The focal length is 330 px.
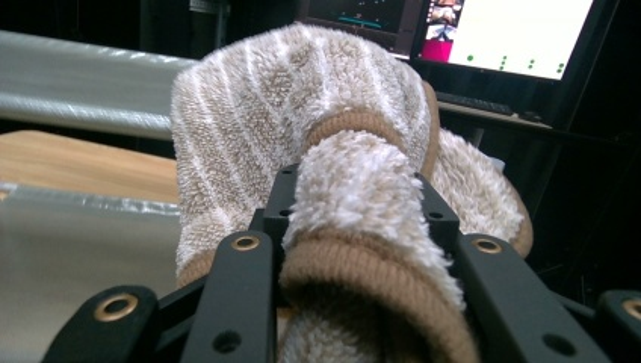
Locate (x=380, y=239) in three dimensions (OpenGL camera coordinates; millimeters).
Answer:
(12, -11, -65)

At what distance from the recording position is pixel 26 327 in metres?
0.257

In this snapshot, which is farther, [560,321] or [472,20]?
[472,20]

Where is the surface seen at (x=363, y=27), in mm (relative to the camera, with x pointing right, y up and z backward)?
(203, 713, -1522)

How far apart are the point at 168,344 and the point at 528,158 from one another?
2.173 m

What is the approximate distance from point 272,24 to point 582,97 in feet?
4.363

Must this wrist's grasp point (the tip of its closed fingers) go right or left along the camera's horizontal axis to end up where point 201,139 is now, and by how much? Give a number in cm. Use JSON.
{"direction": "left", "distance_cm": 6.1}

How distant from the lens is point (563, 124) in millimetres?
1110

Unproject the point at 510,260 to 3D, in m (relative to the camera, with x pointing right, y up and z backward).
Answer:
(0.040, -0.017, -0.069)

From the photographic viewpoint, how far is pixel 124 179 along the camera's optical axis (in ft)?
1.677

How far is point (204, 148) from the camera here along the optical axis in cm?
14.2

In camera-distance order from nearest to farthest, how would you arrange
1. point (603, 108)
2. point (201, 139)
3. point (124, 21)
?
point (201, 139), point (603, 108), point (124, 21)

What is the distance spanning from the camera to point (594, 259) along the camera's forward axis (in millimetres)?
1068

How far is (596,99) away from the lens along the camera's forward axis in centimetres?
101.3

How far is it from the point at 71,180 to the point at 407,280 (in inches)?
22.37

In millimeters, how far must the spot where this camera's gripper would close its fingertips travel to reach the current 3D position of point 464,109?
1198

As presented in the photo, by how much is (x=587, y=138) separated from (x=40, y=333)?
4.311 ft

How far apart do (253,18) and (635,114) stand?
5.614 feet

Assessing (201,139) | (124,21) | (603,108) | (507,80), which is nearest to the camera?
(201,139)

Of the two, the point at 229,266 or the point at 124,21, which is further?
the point at 124,21

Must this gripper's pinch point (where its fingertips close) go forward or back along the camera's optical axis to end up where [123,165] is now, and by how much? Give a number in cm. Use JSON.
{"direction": "forward", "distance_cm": 44.4}

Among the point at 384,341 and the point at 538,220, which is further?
the point at 538,220

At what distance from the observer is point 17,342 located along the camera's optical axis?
0.245 m

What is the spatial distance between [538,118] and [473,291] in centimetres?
136.7

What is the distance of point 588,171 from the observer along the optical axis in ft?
3.441

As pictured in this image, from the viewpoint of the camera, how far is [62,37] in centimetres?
126.7

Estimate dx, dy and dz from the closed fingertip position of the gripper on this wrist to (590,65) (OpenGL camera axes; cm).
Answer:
(82.2, 36.2, -89.0)
